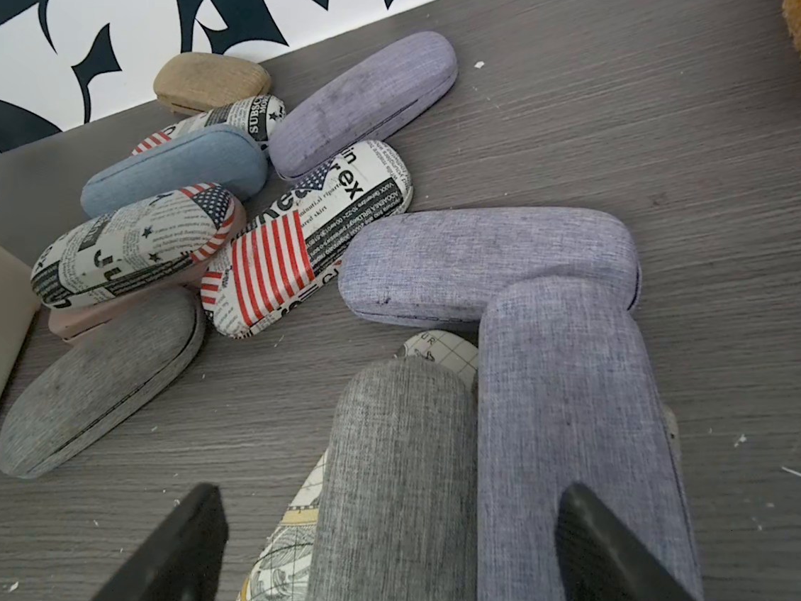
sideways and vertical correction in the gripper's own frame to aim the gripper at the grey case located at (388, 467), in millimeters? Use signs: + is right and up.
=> -4, -56
